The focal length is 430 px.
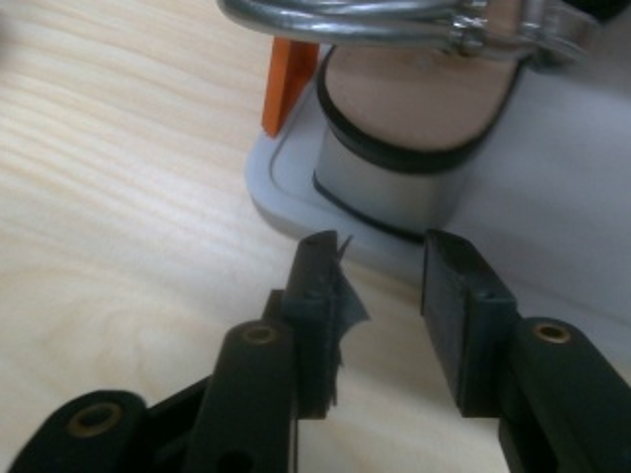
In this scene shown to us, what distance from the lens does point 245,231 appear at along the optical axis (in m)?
0.167

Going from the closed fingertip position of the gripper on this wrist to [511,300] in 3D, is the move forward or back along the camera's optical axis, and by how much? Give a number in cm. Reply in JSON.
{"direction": "back", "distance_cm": 3.9}

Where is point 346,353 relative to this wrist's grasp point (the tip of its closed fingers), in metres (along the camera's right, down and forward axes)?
(-0.005, 0.034, 0.036)

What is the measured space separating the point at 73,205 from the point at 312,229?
0.098 meters

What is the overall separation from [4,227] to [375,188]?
146 millimetres

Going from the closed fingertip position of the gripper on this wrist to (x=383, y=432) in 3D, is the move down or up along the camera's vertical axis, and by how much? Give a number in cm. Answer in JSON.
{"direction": "down", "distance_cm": 5.7}

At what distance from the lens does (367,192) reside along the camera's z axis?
0.141 m

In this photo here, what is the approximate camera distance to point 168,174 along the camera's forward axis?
0.179 metres

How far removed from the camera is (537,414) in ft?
0.193

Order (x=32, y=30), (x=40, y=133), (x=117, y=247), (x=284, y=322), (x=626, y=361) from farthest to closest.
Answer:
(x=32, y=30) → (x=40, y=133) → (x=117, y=247) → (x=626, y=361) → (x=284, y=322)

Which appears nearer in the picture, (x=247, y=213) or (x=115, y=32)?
(x=247, y=213)

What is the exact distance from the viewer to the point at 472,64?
0.378ft

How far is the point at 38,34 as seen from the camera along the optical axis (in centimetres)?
21.3

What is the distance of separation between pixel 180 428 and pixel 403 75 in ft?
0.315

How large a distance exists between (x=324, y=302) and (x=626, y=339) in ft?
0.374

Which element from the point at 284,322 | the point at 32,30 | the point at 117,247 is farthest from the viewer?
the point at 32,30

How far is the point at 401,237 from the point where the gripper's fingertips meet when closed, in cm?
4.1

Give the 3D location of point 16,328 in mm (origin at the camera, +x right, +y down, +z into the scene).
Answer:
(-107, 33, 160)

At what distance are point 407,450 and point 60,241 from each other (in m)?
0.149

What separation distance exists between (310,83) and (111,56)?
0.329 feet

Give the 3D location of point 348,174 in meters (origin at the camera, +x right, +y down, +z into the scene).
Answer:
(0.011, -0.020, 0.141)

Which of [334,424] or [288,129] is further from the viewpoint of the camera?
[288,129]

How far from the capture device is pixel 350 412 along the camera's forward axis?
141 mm

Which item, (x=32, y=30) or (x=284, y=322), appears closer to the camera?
(x=284, y=322)

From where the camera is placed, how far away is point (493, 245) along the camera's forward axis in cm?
14.6

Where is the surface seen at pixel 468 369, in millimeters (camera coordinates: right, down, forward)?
(28, 24, 77)

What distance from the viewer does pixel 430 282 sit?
0.346 ft
